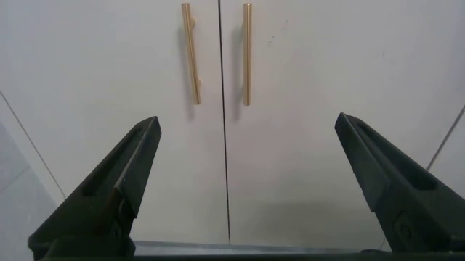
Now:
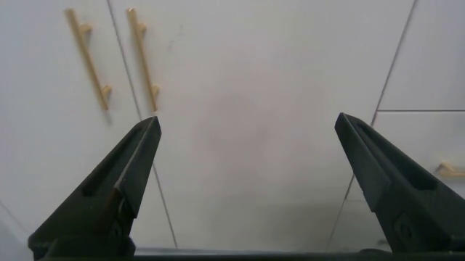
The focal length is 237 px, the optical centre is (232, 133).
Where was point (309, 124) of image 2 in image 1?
[387, 118]
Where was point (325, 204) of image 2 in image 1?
hidden
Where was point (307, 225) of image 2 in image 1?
[362, 219]
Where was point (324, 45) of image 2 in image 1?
[419, 41]
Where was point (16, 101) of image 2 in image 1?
[102, 96]
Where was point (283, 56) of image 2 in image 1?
[377, 52]
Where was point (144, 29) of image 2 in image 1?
[250, 24]
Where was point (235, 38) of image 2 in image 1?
[336, 34]
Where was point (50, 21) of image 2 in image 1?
[157, 16]
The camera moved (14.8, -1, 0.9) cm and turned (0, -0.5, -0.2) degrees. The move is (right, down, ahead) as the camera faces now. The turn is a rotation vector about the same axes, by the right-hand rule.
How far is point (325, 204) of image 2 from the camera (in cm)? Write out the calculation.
In image 1: hidden, so can't triangulate
Depth by eye ≈ 52.7 cm
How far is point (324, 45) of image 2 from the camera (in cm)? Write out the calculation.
In image 1: (419, 41)
Lens distortion: small
With the camera's turn undone = (419, 41) rotated by (0, 0.5, 0.2) degrees = (423, 41)
Parallax in x = 423 - 324 = 99 px
Pixels from centre = 423 - 232 = 191 px
Depth = (focal length · move right - pixels from centre · move ahead) / parallax = (237 · 14.8 - 191 · 0.9) / 99 = (3507.6 - 171.9) / 99 = 3335.7 / 99 = 33.7 cm
